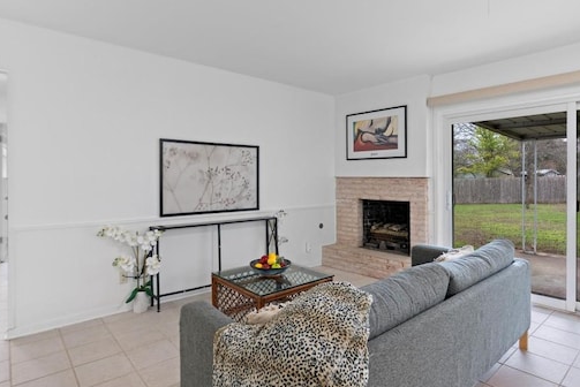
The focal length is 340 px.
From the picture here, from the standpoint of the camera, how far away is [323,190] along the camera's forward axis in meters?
4.84

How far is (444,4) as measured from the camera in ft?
7.39

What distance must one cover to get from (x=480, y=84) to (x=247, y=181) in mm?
2720

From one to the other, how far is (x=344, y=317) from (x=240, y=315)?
5.75 feet

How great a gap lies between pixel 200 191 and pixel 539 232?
344cm

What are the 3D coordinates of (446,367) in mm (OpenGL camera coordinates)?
(695, -771, -1531)

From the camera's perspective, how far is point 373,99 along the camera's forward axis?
441 cm

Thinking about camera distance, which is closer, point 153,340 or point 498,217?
point 153,340

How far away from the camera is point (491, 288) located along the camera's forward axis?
1.86m

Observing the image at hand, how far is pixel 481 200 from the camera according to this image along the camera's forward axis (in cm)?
375

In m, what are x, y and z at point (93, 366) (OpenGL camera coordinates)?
(-1.28, -1.13, -2.30)

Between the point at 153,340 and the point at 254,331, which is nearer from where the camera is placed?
the point at 254,331

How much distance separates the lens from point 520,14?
2.37m

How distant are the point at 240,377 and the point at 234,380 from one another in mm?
36

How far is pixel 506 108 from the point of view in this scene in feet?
11.2

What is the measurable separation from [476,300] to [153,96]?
3.11m

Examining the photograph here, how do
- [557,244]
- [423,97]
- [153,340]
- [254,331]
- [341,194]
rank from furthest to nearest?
[341,194], [423,97], [557,244], [153,340], [254,331]

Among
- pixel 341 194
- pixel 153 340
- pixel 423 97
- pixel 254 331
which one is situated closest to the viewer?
pixel 254 331

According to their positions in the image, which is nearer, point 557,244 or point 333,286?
point 333,286

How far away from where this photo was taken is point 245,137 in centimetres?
398

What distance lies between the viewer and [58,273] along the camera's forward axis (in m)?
2.88

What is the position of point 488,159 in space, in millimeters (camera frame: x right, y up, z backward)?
(2146, 371, -3650)

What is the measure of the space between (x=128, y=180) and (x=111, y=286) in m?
0.96
